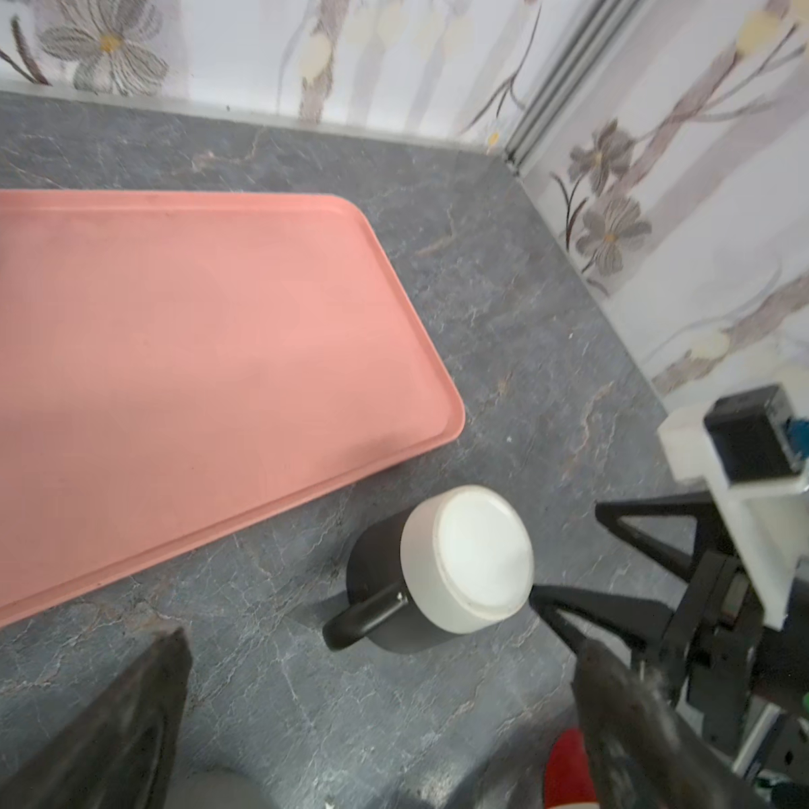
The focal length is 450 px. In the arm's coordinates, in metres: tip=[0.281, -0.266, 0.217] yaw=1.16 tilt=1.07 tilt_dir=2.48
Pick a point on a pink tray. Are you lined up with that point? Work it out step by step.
Pink tray: at (189, 366)
Spot straight below the gripper: (221, 684)
Offset right in the image ≈ -0.056 m
Offset up in the image ≈ 0.186 m
Image right, in the arm's axes = (cos(yaw), sin(yaw)) = (cos(1.16), sin(1.16)) = (0.399, 0.917)
Image up, in the arm's axes = (-sin(yaw), cos(yaw)) = (-0.917, 0.399)
Move = offset right * image right + offset up * image up = -0.056 * (0.399, 0.917) + 0.186 * (-0.917, 0.399) = (-0.193, 0.023) m
New position = tip + move = (0.281, -0.266) + (-0.193, 0.023) = (0.088, -0.243) m
Distance to move = sqrt((-0.193)^2 + 0.023^2) = 0.194 m
Lined up (within 0.02 m)? 0.194 >= 0.02, so no
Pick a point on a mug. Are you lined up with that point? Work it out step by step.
Mug: at (441, 563)
Spot straight below the gripper: (221, 684)
Offset right in the image ≈ 0.088 m
Offset up in the image ≈ 0.049 m
Image right, in the arm's axes = (cos(yaw), sin(yaw)) = (cos(1.16), sin(1.16)) = (0.399, 0.917)
Image up, in the arm's axes = (-sin(yaw), cos(yaw)) = (-0.917, 0.399)
Move = offset right * image right + offset up * image up = 0.088 * (0.399, 0.917) + 0.049 * (-0.917, 0.399) = (-0.010, 0.100) m
New position = tip + move = (0.281, -0.266) + (-0.010, 0.100) = (0.271, -0.166) m
Distance to move = sqrt((-0.010)^2 + 0.100^2) = 0.100 m
Lined up (within 0.02 m)? 0.100 >= 0.02, so no
